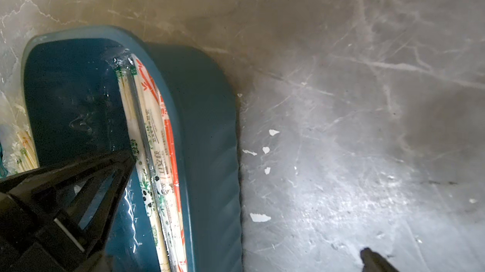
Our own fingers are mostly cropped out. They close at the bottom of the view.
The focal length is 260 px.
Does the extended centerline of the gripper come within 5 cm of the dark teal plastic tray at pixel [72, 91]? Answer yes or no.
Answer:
no
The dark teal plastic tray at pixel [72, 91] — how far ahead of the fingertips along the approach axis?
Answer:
0.139 m
